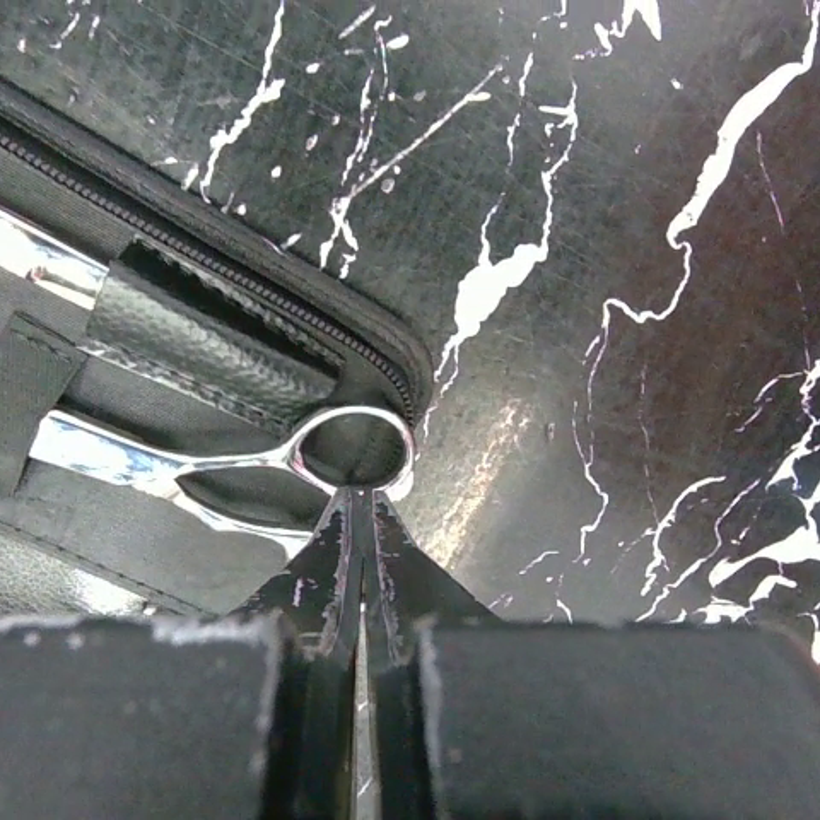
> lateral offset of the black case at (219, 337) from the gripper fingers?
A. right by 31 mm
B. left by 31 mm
B
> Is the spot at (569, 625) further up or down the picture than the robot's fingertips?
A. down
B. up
A
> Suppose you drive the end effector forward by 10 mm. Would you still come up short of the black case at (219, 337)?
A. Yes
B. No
A
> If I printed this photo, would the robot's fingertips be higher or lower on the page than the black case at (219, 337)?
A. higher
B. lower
B
